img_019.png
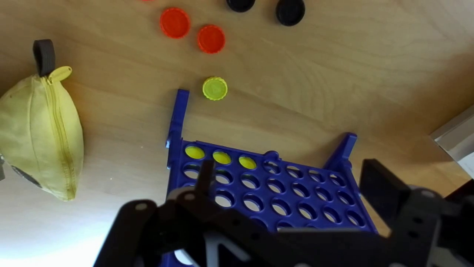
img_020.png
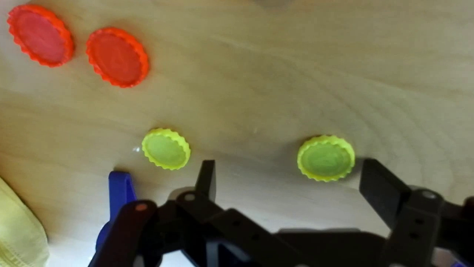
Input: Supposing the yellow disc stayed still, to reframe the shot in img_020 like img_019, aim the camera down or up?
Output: down
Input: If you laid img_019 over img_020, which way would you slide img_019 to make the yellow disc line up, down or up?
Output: down
